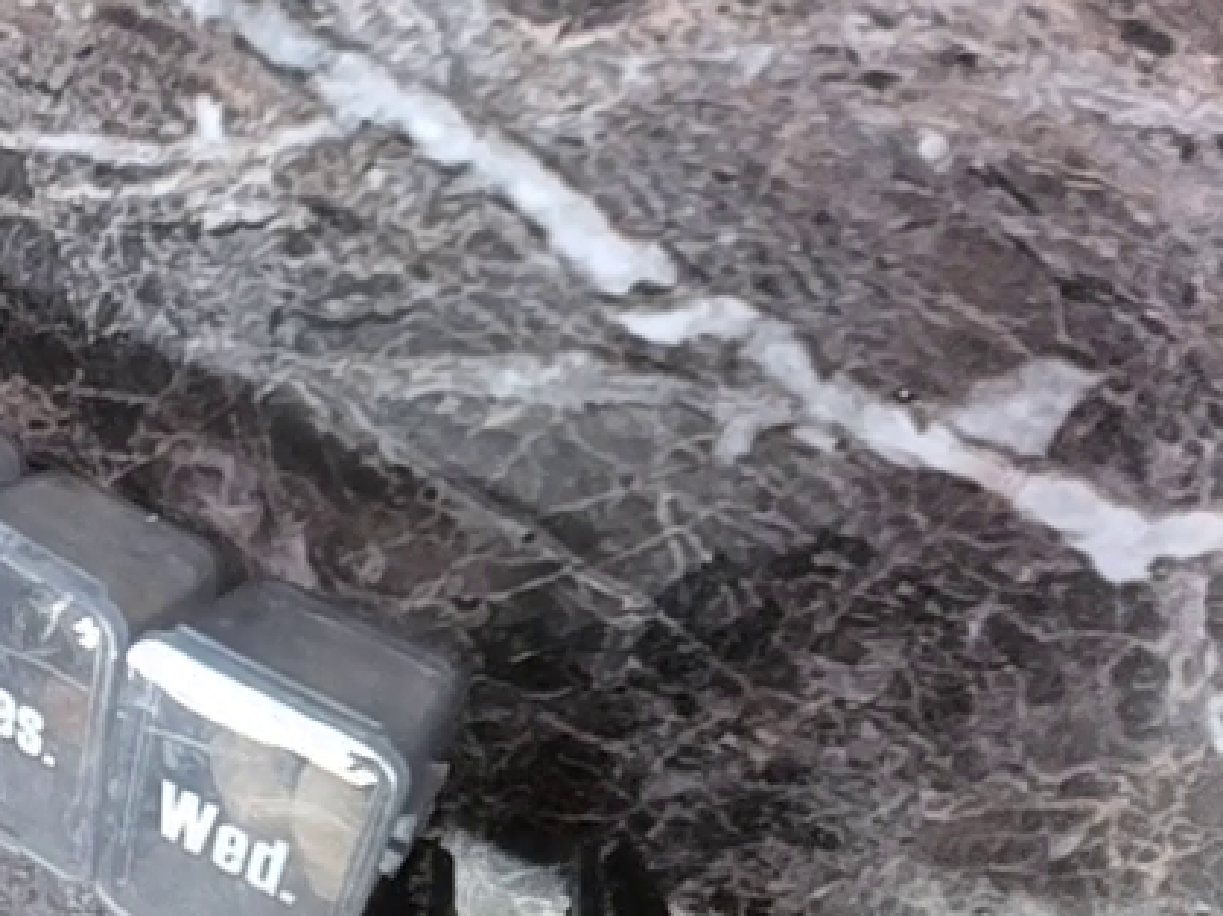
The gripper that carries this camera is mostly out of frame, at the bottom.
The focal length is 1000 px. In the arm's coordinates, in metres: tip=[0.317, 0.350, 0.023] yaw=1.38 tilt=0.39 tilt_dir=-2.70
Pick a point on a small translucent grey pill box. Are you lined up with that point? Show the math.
Small translucent grey pill box: pixel (287, 727)
Going straight down, the gripper lands at: (529, 838)
Gap right in the image ~ -0.016 m
Gap up in the image ~ 0.023 m
Image right, in the arm's axes = (cos(yaw), sin(yaw)) = (cos(1.38), sin(1.38)) = (0.190, 0.982)
Image up, in the arm's axes = (-sin(yaw), cos(yaw)) = (-0.982, 0.190)
Move = gap right * image right + gap up * image up = -0.016 * (0.190, 0.982) + 0.023 * (-0.982, 0.190) = (-0.026, -0.011) m
Goal = tip + move = (0.317, 0.350) + (-0.026, -0.011) = (0.291, 0.339) m
Length of the move = sqrt((-0.026)**2 + (-0.011)**2) = 0.028 m
Lined up (within 0.02 m)? 0.028 >= 0.02, so no
